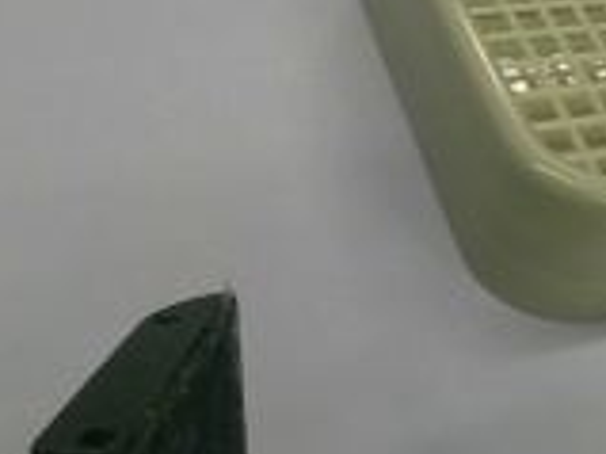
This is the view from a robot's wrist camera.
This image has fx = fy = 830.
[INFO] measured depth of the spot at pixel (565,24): 0.196 m.
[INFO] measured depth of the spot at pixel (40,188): 0.176 m.
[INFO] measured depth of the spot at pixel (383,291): 0.160 m.
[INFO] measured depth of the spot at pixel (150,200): 0.175 m.
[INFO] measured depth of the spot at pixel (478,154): 0.155 m.
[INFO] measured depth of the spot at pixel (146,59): 0.202 m.
